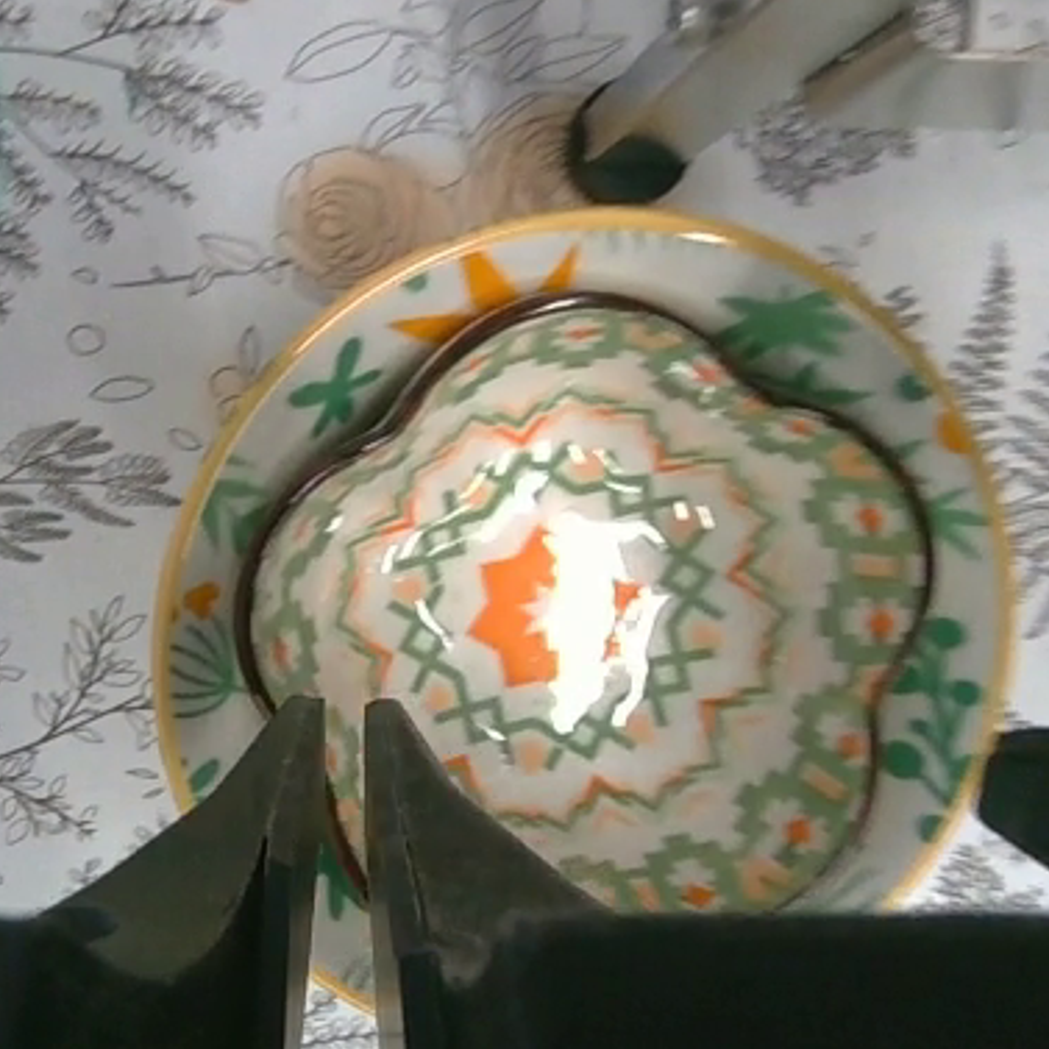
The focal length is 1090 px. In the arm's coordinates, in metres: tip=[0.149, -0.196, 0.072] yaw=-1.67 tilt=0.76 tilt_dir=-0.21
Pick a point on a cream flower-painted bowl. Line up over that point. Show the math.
Cream flower-painted bowl: pixel (627, 577)
Spot straight below the gripper: (324, 689)
Error right in the image: about 0.053 m
Error up in the image: about 0.016 m
Image right, in the arm's axes = (cos(yaw), sin(yaw)) = (cos(-1.67), sin(-1.67)) = (-0.099, -0.995)
Image up, in the arm's axes = (-sin(yaw), cos(yaw)) = (0.995, -0.099)
Move = error right * image right + error up * image up = 0.053 * (-0.099, -0.995) + 0.016 * (0.995, -0.099) = (0.011, -0.054) m
Target = tip + move = (0.149, -0.196) + (0.011, -0.054) = (0.160, -0.250) m
Distance to move = sqrt(0.011^2 + (-0.054)^2) = 0.055 m
Lined up to begin with (within 0.02 m)? 0.055 >= 0.02, so no
